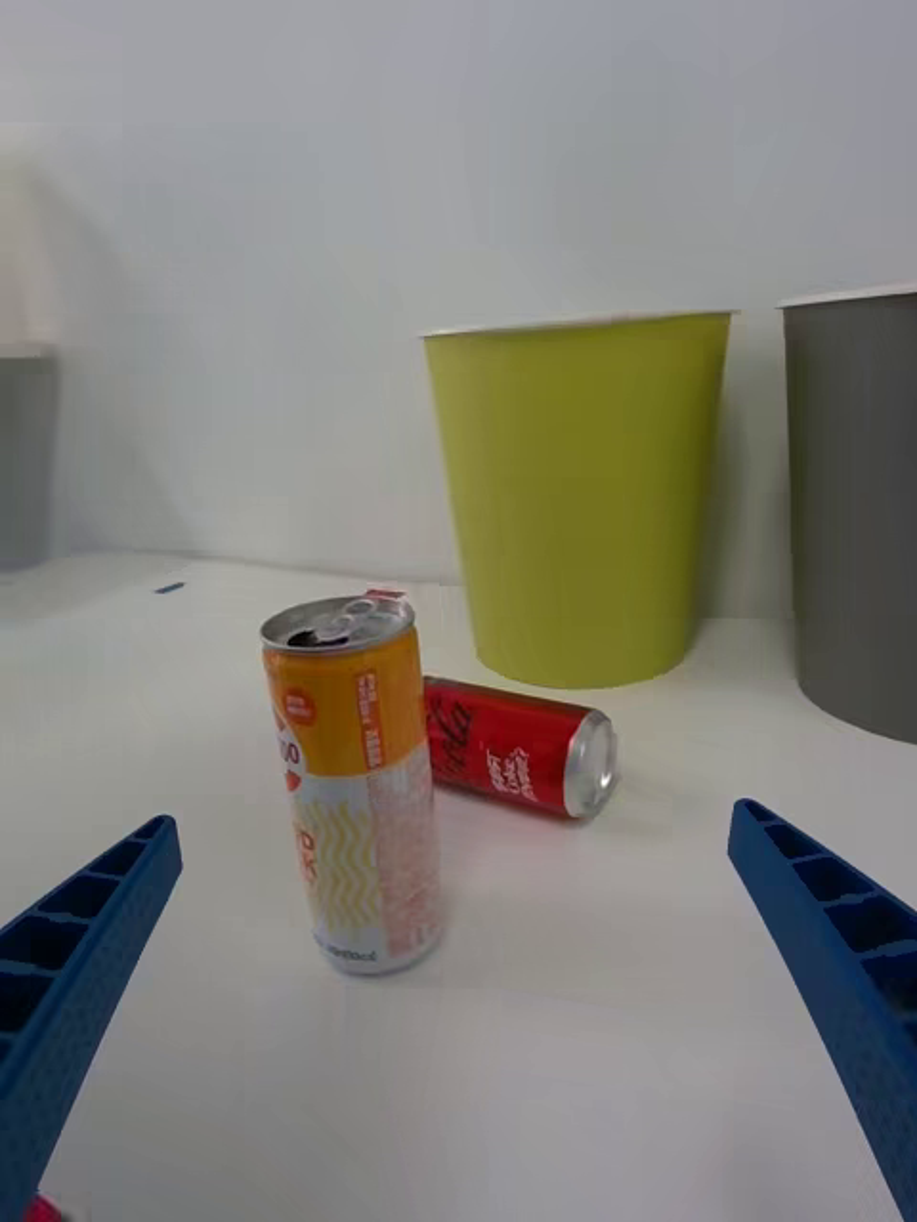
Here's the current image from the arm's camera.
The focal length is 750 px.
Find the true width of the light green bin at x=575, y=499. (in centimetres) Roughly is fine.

17 centimetres

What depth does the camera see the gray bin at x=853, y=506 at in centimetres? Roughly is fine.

38 centimetres

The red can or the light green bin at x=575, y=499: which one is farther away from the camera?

the light green bin

